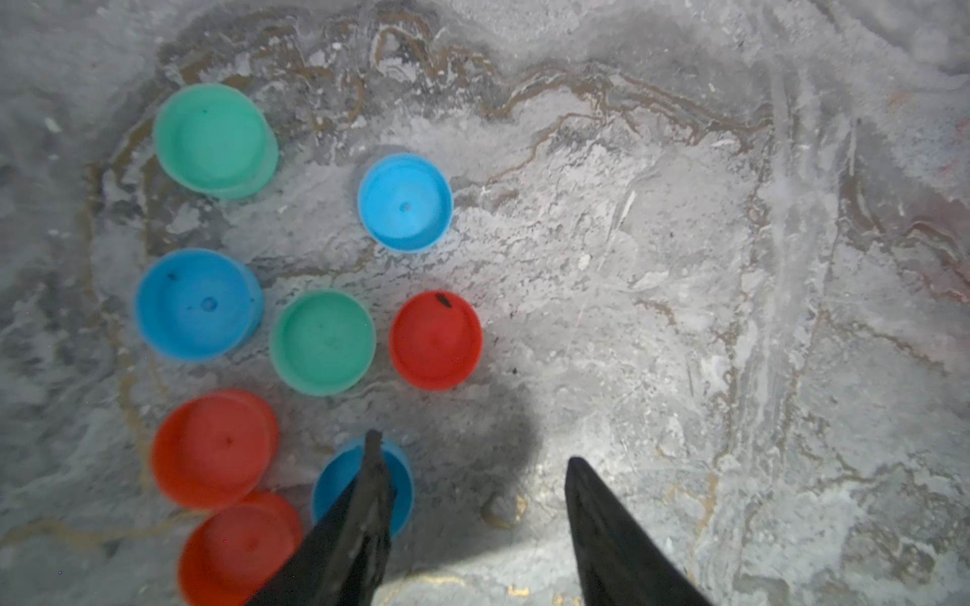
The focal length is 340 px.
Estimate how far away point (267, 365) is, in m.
0.094
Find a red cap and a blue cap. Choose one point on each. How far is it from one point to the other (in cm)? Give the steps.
Red cap: pixel (436, 329), depth ≈ 10.0 cm
Blue cap: pixel (405, 205), depth ≈ 10.0 cm
Gap across the image ≈ 3.5 cm
Depth gap = 10.0 − 10.0 = 0.0 cm
Straight-line distance = √(gap across the image² + depth gap²) = √(3.5² + 0.0²) = 3.5 cm
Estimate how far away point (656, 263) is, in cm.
12.0
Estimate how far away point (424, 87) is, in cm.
10.6
